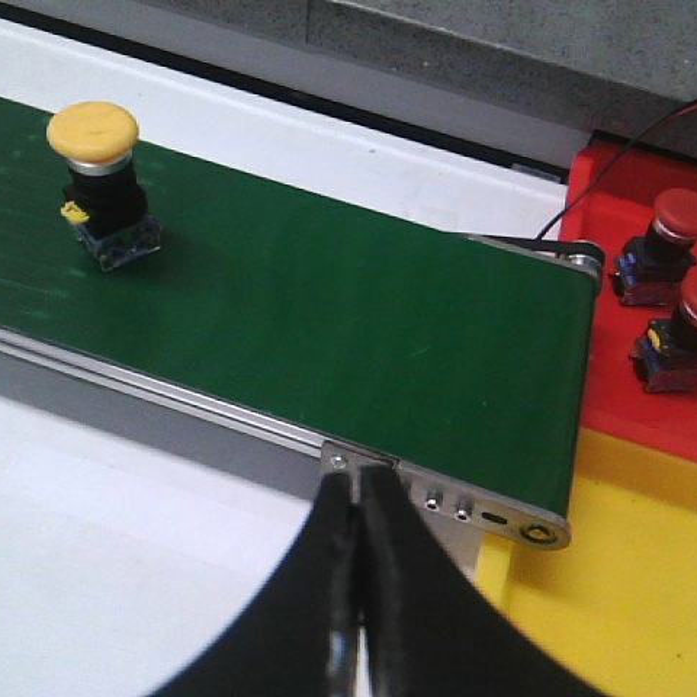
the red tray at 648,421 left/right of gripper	right
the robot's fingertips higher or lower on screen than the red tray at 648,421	lower
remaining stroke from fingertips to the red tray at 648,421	28.2 cm
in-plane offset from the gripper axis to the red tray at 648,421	16.9 cm to the right, then 12.8 cm down
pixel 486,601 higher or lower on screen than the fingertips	lower
